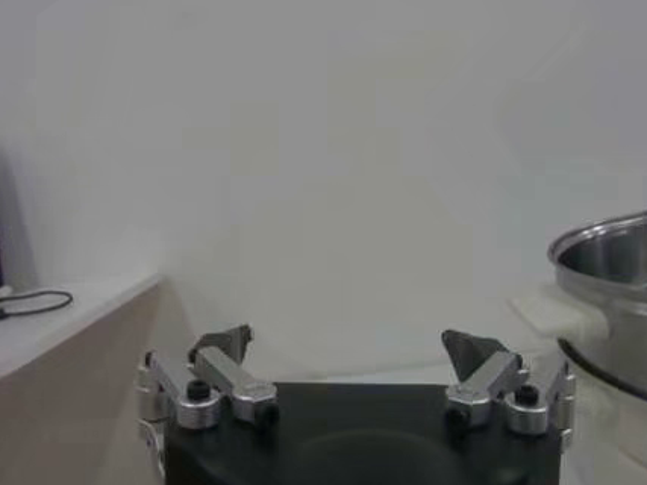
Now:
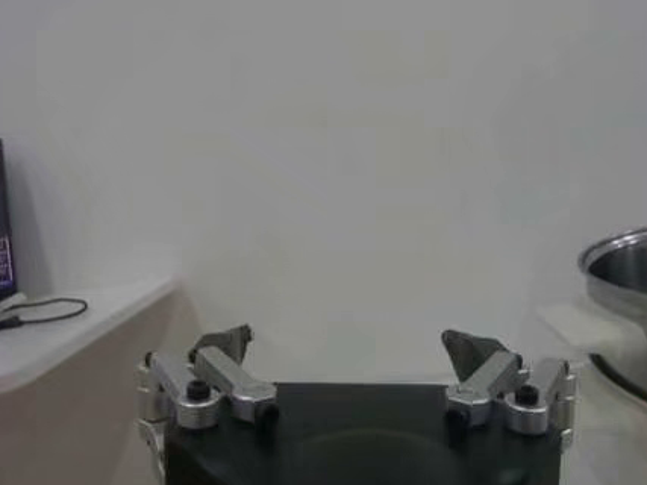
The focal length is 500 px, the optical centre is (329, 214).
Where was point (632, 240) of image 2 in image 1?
[602, 230]
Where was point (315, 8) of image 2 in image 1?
[299, 2]
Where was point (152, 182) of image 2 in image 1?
[137, 175]
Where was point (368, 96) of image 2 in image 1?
[351, 89]
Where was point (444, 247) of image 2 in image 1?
[426, 239]
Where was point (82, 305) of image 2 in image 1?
[67, 297]
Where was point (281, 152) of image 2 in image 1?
[265, 145]
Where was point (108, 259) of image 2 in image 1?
[94, 252]
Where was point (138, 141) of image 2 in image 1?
[123, 135]
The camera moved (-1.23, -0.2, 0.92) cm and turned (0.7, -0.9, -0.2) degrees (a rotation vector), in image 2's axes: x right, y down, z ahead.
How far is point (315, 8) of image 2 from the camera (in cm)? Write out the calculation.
Same point in image 1: (299, 2)
Lens distortion: small
Without the rotation = (299, 2) rotated by (-0.7, 0.9, 0.2) degrees = (308, 9)
Disparity in x = 308 - 315 = -7 px, too small to triangulate
Depth ≈ 70.5 cm
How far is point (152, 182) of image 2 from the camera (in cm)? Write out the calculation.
Same point in image 1: (137, 175)
Lens distortion: small
Without the rotation = (137, 175) rotated by (-0.7, 0.9, 0.2) degrees = (146, 181)
Disparity in x = 146 - 152 = -6 px, too small to triangulate
Depth ≈ 76.8 cm
